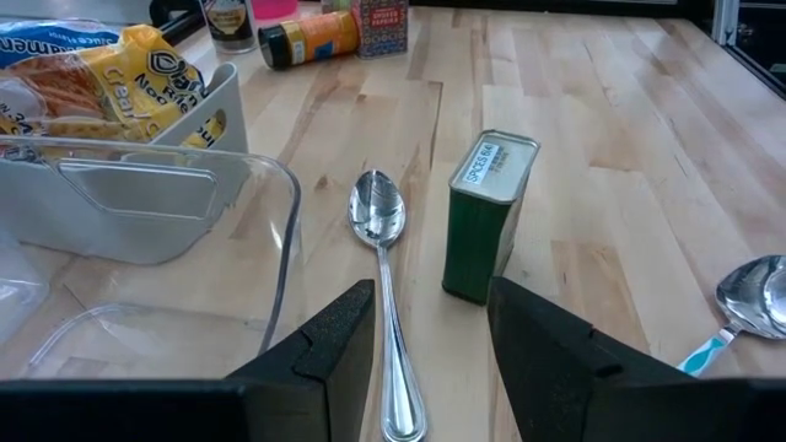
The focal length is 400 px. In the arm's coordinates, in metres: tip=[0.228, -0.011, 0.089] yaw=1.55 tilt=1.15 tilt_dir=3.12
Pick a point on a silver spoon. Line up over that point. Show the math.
Silver spoon: at (383, 257)
Spot straight below the gripper: (418, 431)
Offset right in the image ≈ -0.018 m
Offset up in the image ≈ 0.105 m
Image right, in the arm's axes = (cos(yaw), sin(yaw)) = (cos(1.55), sin(1.55)) = (0.021, 1.000)
Image up, in the arm's axes = (-sin(yaw), cos(yaw)) = (-1.000, 0.021)
Move = offset right × image right + offset up × image up = -0.018 × (0.021, 1.000) + 0.105 × (-1.000, 0.021) = (-0.105, -0.016) m
Target = tip + move = (0.228, -0.011) + (-0.105, -0.016) = (0.123, -0.027) m
Length of the move = √((-0.105)² + (-0.016)²) = 0.106 m
Already lined up (within 0.02 m)? 0.106 ≥ 0.02, so no
